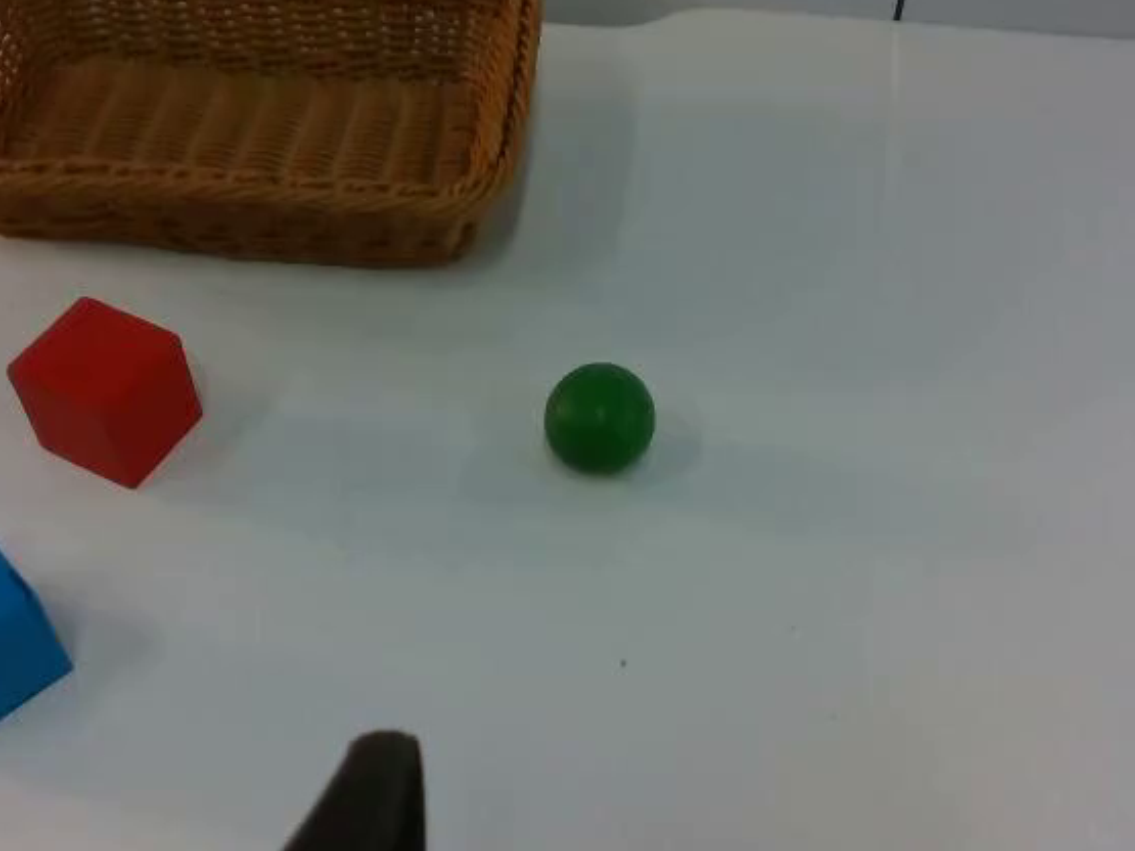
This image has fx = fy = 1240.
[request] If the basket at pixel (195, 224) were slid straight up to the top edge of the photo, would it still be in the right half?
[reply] no
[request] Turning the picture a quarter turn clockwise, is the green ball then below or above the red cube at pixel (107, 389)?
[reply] below
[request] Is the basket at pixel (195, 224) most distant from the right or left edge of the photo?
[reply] right
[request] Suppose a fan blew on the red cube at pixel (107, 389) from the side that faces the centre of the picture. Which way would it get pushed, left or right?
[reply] left
